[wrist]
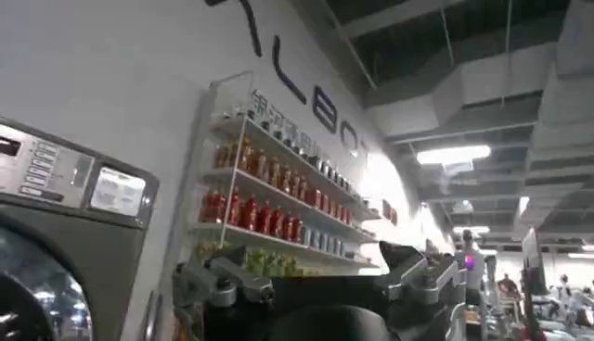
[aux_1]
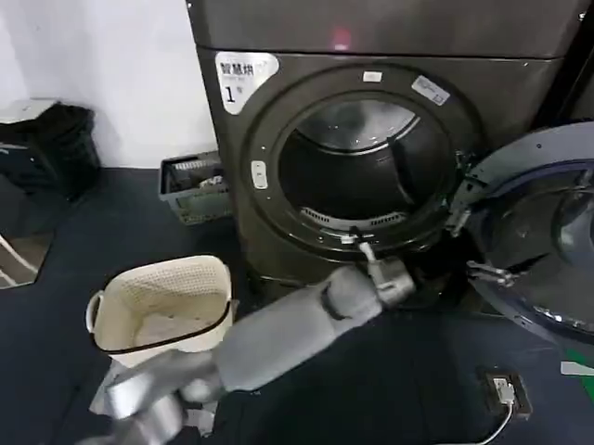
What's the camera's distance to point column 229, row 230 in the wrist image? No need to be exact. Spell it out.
one hundred sixty-eight centimetres
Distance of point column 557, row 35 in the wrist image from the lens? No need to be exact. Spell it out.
three hundred sixty-three centimetres
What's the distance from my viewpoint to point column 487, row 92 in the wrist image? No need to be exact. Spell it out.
four hundred sixty-six centimetres
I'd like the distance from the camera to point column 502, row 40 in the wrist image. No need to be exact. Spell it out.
three hundred ninety-seven centimetres
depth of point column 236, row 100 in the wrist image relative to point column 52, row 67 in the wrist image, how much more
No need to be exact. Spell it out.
eighty centimetres
